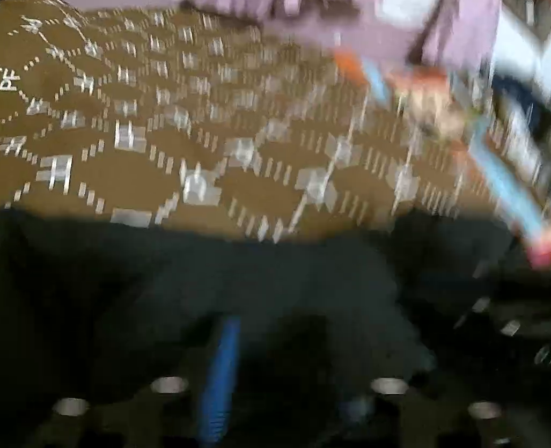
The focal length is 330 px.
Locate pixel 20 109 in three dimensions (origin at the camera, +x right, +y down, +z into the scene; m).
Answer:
(-0.283, -0.131, 0.272)

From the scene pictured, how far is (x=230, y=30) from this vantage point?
60.9 cm

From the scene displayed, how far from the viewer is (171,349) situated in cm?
12.1

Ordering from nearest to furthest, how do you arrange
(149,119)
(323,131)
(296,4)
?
(149,119)
(323,131)
(296,4)

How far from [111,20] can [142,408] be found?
2.162 feet

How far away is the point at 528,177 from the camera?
0.794 meters

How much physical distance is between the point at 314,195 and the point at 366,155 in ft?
0.388

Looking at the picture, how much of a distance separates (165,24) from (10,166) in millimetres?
485

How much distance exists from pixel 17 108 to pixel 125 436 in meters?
0.379

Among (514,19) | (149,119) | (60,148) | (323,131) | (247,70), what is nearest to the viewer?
(60,148)

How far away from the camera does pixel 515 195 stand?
66.4cm

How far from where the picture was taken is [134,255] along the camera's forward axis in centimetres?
14.0

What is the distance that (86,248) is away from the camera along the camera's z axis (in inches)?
5.24

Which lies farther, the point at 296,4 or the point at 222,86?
the point at 296,4

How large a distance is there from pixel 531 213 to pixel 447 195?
1.560ft

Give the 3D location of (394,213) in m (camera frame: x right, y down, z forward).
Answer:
(0.128, -0.012, 0.342)

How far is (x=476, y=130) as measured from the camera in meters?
0.845

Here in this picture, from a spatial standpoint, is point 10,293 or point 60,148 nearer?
point 10,293

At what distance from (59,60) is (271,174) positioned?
323 mm

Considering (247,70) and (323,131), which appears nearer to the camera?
(323,131)

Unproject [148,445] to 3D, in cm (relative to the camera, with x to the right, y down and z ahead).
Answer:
(-2.6, 4.5, 5.3)

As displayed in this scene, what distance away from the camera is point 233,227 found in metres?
0.263

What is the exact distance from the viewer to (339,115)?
0.455 m
